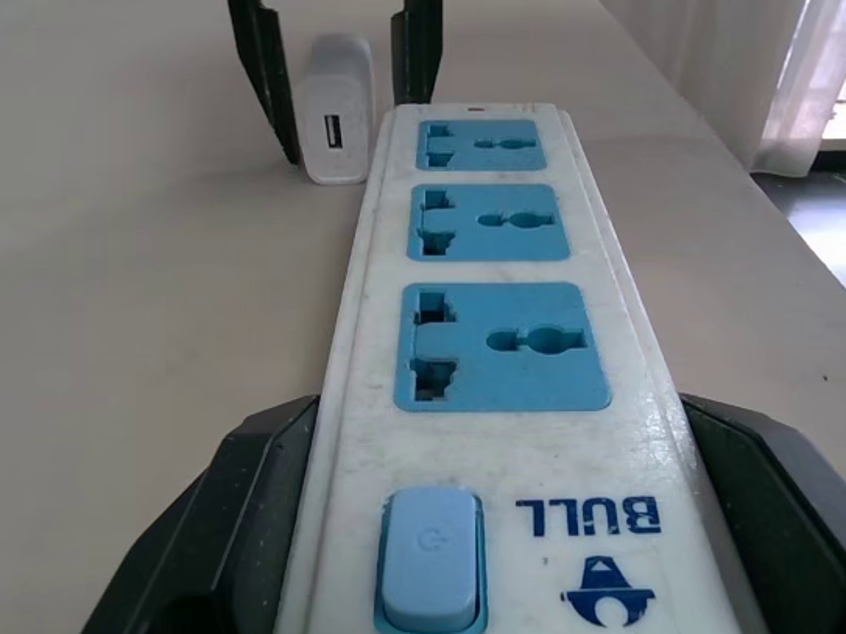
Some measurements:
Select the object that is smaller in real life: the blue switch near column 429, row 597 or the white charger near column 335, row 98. the blue switch
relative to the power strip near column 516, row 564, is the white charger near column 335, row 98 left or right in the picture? left
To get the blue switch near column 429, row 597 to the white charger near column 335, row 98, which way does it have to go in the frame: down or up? up
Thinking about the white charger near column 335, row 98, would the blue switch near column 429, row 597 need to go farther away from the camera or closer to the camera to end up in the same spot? farther
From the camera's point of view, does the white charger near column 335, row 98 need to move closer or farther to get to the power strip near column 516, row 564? closer
